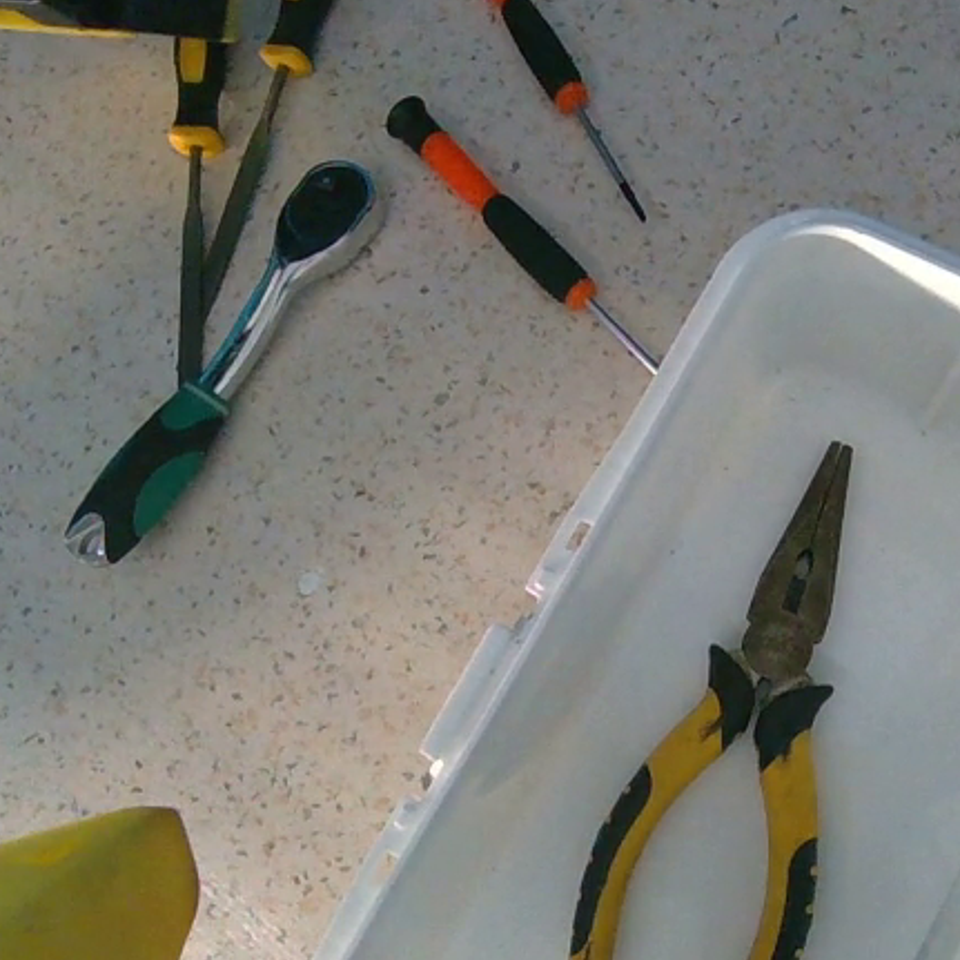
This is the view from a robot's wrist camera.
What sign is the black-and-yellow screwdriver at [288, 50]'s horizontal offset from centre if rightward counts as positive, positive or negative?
Negative.

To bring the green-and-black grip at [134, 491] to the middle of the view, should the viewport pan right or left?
Left.

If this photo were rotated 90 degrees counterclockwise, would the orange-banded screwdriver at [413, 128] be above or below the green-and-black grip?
Above.

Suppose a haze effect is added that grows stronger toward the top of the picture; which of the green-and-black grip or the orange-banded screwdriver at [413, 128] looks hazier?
The orange-banded screwdriver.

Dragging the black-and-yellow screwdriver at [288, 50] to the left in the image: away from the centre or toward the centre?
Away from the centre.

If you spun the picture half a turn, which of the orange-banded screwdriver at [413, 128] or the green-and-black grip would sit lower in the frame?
The orange-banded screwdriver.

